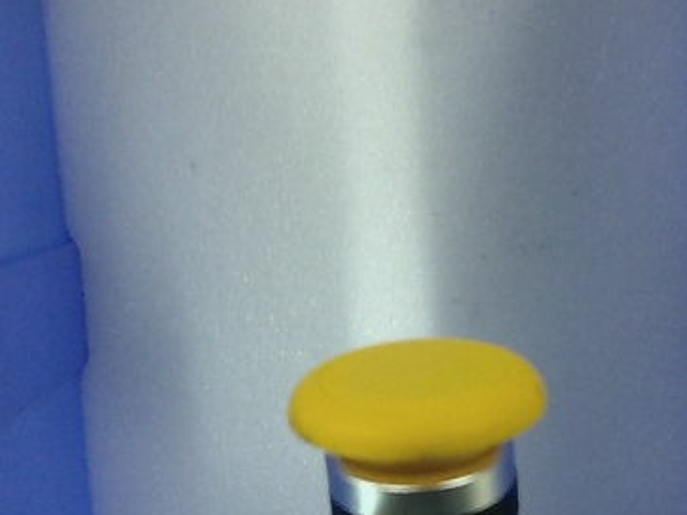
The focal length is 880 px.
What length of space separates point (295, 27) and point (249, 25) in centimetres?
1.2

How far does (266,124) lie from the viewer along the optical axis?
0.769 feet

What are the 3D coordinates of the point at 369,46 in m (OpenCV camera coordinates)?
(0.007, -0.055, 0.234)

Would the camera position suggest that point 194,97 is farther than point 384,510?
Yes

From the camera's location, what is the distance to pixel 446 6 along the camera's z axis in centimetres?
23.4

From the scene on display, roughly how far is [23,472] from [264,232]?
0.085m

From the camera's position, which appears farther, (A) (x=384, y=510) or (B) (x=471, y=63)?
(B) (x=471, y=63)

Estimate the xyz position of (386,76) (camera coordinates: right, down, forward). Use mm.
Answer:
(11, -47, 235)

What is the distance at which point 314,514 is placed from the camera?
0.797 ft

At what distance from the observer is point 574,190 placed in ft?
0.781

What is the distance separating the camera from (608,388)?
0.796 ft

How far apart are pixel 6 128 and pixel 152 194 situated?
0.151ft

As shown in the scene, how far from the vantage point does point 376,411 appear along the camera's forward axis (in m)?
0.135

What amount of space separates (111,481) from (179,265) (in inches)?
2.46

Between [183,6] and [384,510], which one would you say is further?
[183,6]

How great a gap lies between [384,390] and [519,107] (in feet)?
0.395

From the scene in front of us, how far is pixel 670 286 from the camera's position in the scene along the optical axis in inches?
9.47

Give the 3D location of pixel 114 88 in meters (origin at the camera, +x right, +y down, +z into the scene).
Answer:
(-0.059, -0.043, 0.232)

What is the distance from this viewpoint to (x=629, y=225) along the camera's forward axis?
239mm

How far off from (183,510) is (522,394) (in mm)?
134

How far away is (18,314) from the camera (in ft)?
0.622
